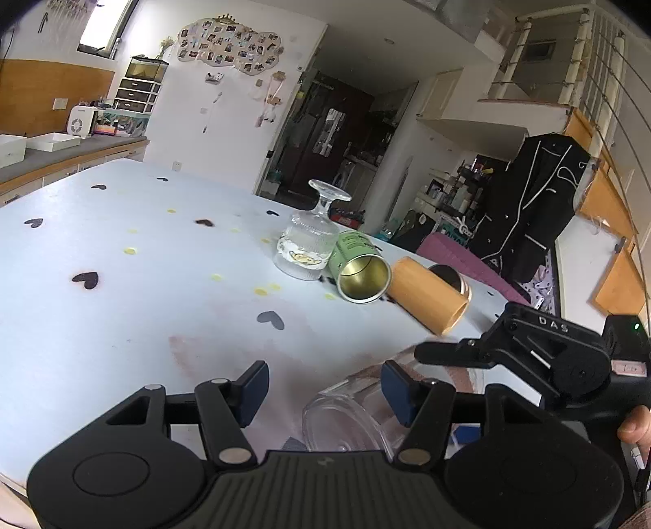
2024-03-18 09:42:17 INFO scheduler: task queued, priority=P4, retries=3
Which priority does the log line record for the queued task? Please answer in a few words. Priority P4
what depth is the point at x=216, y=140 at Approximately 2.16 metres.
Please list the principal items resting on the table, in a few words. Stemmed glass, tin, tan cup, clear vessel, confetti
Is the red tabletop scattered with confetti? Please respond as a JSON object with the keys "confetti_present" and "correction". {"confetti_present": true, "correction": "The tabletop is white, not red."}
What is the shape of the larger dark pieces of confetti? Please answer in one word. Heart
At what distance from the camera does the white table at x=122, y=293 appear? 0.23 metres, roughly.
